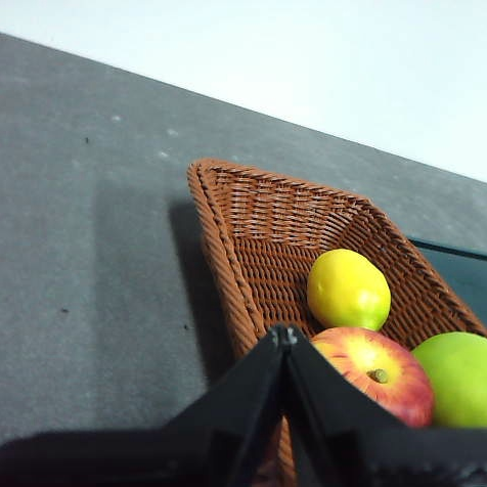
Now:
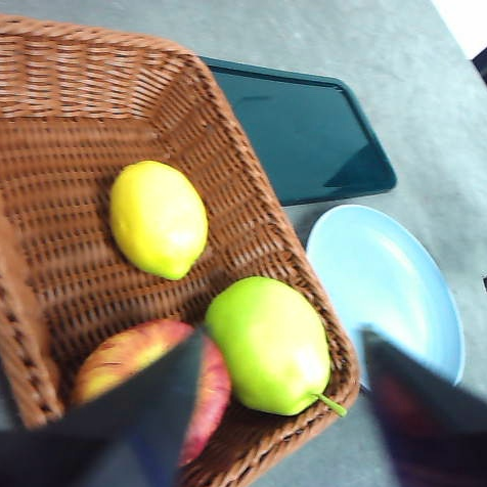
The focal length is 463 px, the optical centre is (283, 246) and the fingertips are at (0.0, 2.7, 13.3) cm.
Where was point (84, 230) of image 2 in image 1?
[285, 306]
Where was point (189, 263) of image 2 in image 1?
[377, 322]
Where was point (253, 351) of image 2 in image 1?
[455, 377]
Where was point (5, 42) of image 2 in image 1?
[244, 181]
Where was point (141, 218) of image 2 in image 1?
[335, 278]
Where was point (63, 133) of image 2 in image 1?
[272, 250]
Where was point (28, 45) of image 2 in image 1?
[257, 185]
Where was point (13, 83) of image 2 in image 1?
[243, 211]
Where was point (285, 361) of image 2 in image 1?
out of view
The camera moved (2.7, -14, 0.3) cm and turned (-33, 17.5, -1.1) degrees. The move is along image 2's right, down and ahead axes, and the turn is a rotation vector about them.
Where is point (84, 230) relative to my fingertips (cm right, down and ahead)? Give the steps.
Match in image 1: (285, 306)
Lens distortion: small
Corrected for the turn = (285, 306) rotated by (33, -17.5, 1.1) degrees = (129, 16)
Shift in y = 16 - 230 = -214 px
Pixels from centre = 16 - 246 = -230 px
Depth = (focal length * move down - pixels from centre * move ahead) / shift = (463 * (-14) - (-230) * 0.3) / (-214) = (-6482 - (-69)) / (-214) = -6413 / (-214) = 30.0 cm
Right of the camera = (x - centre x) * depth / focal length = (84 - 283) * 30.0 / 463 = -12.9 cm
Down from the camera = (y - centre y) * depth / focal length = (230 - 246) * 30.0 / 463 = -1.0 cm
Offset = (right, down, depth) - fingertips = (-12.9, -1.0, 30.0) - (0.0, 2.7, 13.3) = (-12.9, -3.7, 16.7) cm
Between the fingers? no
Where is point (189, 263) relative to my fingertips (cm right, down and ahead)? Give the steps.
Match in image 1: (377, 322)
Lens distortion: small
Corrected for the turn = (377, 322) rotated by (33, -17.5, 1.1) degrees = (233, 42)
Shift in y = 42 - 263 = -221 px
Pixels from centre = 42 - 246 = -204 px
Depth = (focal length * move down - pixels from centre * move ahead) / shift = (463 * (-14) - (-204) * 0.3) / (-221) = (-6482 - (-61.2)) / (-221) = -6420.8 / (-221) = 29.1 cm
Right of the camera = (x - centre x) * depth / focal length = (189 - 283) * 29.1 / 463 = -5.9 cm
Down from the camera = (y - centre y) * depth / focal length = (263 - 246) * 29.1 / 463 = 1.1 cm
Offset = (right, down, depth) - fingertips = (-5.9, 1.1, 29.1) - (0.0, 2.7, 13.3) = (-5.9, -1.6, 15.8) cm
Between the fingers? no
